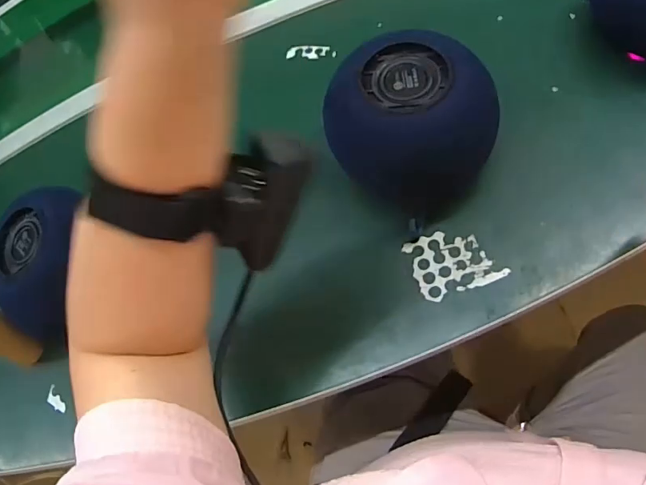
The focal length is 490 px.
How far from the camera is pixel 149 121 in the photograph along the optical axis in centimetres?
17.7

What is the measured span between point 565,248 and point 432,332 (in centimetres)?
12.3

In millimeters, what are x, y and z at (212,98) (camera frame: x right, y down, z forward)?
(-47, -58, 194)

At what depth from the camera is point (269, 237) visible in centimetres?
25.1

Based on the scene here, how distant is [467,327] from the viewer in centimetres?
34.5

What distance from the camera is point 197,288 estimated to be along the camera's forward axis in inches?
10.02

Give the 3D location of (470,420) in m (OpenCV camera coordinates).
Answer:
(0.150, 0.195, 0.488)

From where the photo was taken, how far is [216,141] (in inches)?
8.15

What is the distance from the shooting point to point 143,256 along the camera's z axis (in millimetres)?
220

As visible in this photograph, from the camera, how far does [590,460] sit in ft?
0.78

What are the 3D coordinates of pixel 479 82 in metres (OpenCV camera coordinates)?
(0.114, -0.117, 0.334)

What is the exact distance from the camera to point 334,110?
1.168ft

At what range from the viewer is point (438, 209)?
0.38 m
